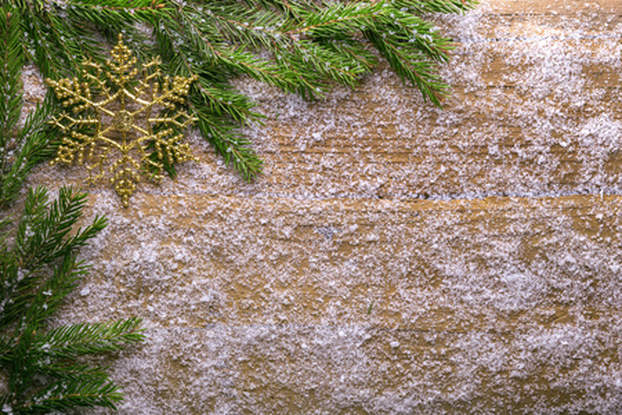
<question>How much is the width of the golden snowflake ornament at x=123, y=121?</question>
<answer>10.2cm</answer>
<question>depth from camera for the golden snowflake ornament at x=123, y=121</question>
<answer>36.4cm</answer>
